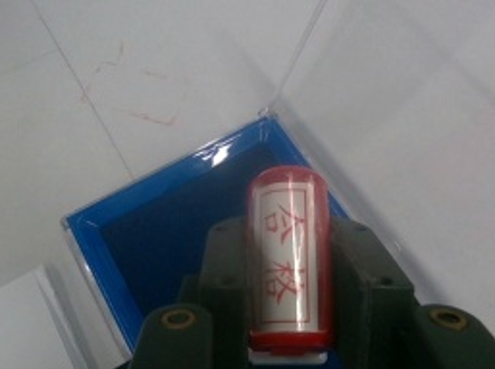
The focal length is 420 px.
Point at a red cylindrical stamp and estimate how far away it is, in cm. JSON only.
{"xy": [287, 214], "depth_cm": 9.7}
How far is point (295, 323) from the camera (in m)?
0.09
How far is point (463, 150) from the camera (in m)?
0.17
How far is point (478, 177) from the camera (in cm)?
16.4
